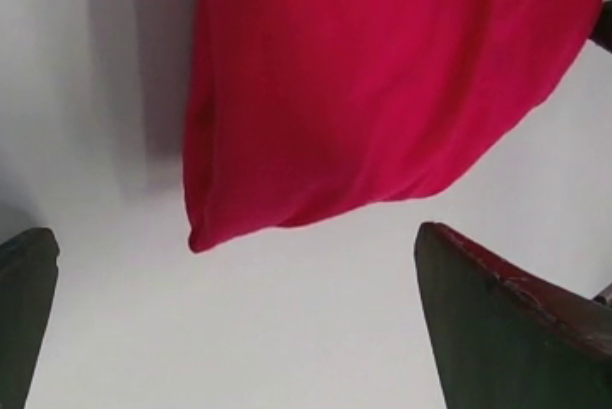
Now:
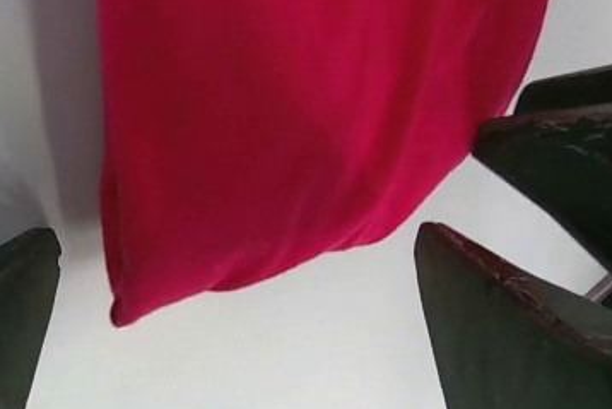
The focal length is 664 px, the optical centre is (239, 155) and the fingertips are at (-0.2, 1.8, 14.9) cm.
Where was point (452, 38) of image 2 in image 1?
[513, 1]
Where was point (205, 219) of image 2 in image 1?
[288, 148]
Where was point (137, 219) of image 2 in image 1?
[228, 143]
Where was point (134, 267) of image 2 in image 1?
[222, 187]
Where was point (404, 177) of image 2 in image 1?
[464, 129]
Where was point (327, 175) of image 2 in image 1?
[397, 119]
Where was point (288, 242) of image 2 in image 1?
[361, 177]
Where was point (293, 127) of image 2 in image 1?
[371, 68]
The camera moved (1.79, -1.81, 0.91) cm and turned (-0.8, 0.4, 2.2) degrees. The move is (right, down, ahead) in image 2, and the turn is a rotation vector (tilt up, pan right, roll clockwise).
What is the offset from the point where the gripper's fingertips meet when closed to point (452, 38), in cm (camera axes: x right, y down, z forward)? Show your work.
Match in image 1: (513, 1)
Lens distortion: small
Corrected for the turn = (513, 1) rotated by (0.8, -0.4, -2.2) degrees = (502, -19)
Parallax in y = -19 − 38 = -57 px
Pixels from centre = -19 − 155 = -174 px
Depth = (focal length × move down − pixels from centre × move ahead) ÷ parallax = (664 × (-1.81) − (-174) × 0.91) ÷ (-57) = (-1201.84 − (-158.34)) ÷ (-57) = -1043.5 ÷ (-57) = 18.3 cm
Right of the camera = (x − centre x) × depth ÷ focal length = (452 − 239) × 18.3 ÷ 664 = 5.9 cm
Down from the camera = (y − centre y) × depth ÷ focal length = (38 − 155) × 18.3 ÷ 664 = -3.2 cm
Offset = (right, down, depth) − fingertips = (5.9, -3.2, 18.3) − (-0.2, 1.8, 14.9) = (6.1, -5.0, 3.4) cm
Between the fingers? no
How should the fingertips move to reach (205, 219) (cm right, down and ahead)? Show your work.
Match in image 1: (288, 148)
Lens distortion: small
Corrected for the turn = (288, 148) rotated by (0.8, -0.4, -2.2) degrees = (283, 137)
Parallax in y = 137 − 219 = -82 px
Pixels from centre = 137 − 155 = -18 px
Depth = (focal length × move down − pixels from centre × move ahead) ÷ parallax = (664 × (-1.81) − (-18) × 0.91) ÷ (-82) = (-1201.84 − (-16.38)) ÷ (-82) = -1185.46 ÷ (-82) = 14.5 cm
Right of the camera = (x − centre x) × depth ÷ focal length = (205 − 239) × 14.5 ÷ 664 = -0.7 cm
Down from the camera = (y − centre y) × depth ÷ focal length = (219 − 155) × 14.5 ÷ 664 = 1.4 cm
Offset = (right, down, depth) − fingertips = (-0.7, 1.4, 14.5) − (-0.2, 1.8, 14.9) = (-0.5, -0.4, -0.4) cm
Between the fingers? yes
